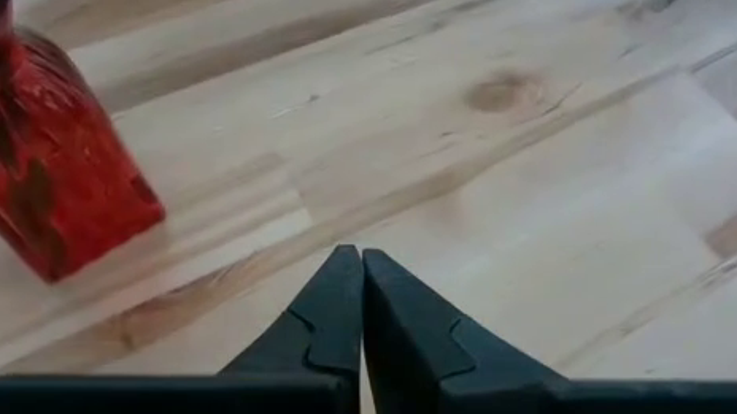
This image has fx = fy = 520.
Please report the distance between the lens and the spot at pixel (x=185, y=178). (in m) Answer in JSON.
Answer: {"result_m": 0.21}
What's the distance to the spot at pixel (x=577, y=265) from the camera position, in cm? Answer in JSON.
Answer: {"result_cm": 22}
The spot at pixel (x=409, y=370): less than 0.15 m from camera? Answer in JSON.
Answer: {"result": true}
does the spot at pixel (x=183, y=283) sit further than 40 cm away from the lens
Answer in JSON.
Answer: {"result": false}
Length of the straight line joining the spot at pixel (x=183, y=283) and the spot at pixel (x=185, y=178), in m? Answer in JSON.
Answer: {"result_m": 0.05}
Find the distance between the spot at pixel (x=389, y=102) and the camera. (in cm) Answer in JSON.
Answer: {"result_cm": 24}
